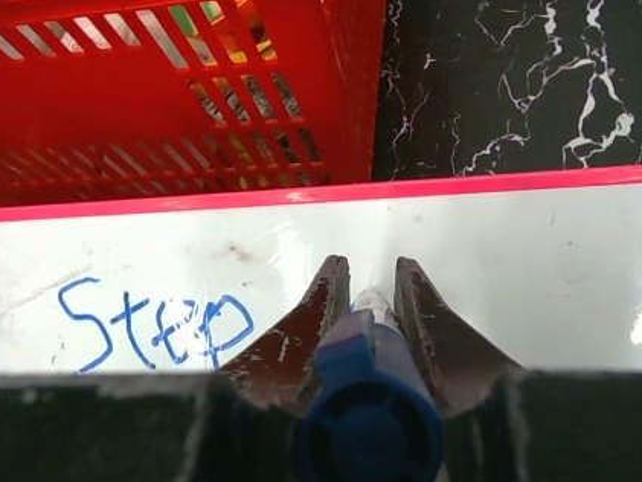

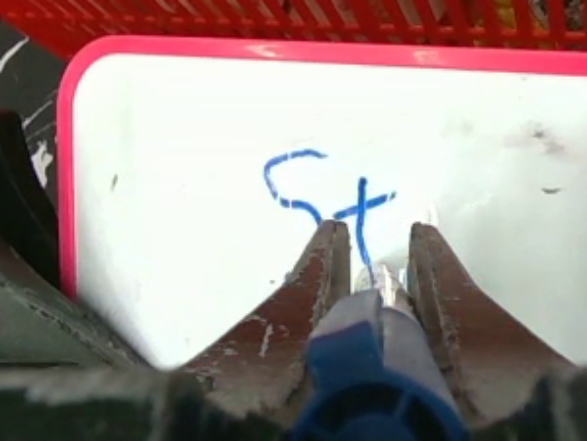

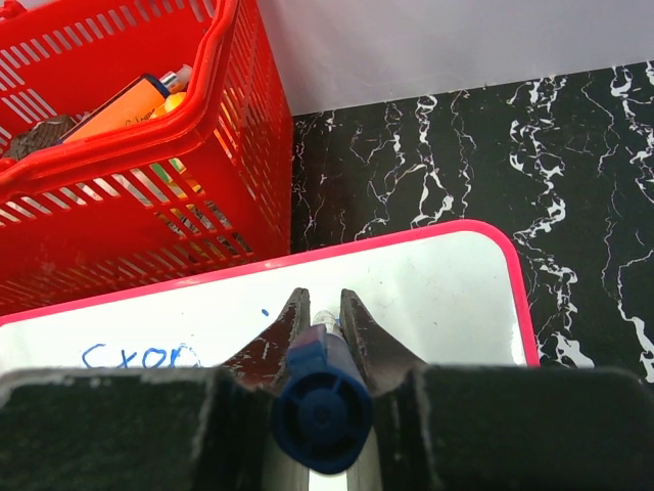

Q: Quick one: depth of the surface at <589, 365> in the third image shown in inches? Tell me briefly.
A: 12.6 inches from the camera.
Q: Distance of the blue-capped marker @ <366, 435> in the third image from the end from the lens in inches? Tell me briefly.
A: Roughly 2.7 inches from the viewpoint.
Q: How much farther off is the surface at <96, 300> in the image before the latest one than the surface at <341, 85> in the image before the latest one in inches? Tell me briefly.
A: Close to 2.3 inches.
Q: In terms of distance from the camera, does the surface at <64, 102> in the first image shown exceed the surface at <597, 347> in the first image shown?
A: Yes.
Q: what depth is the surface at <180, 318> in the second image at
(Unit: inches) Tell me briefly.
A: 9.7 inches or so.
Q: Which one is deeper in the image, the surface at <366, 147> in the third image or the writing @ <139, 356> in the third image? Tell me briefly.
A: The surface at <366, 147> in the third image, by depth.
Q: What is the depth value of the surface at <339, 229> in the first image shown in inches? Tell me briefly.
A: I'd estimate 8.4 inches.
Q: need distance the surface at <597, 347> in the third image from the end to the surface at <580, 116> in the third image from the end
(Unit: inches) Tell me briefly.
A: roughly 10.6 inches
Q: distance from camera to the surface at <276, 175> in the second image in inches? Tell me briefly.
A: About 8.7 inches.
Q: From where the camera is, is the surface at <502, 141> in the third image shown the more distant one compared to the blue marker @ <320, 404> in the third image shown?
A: Yes.
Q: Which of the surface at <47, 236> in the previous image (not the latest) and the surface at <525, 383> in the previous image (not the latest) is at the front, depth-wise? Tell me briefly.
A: Looks like the surface at <525, 383> in the previous image (not the latest).
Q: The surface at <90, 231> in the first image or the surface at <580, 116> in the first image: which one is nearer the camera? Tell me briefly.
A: The surface at <90, 231> in the first image is in front.
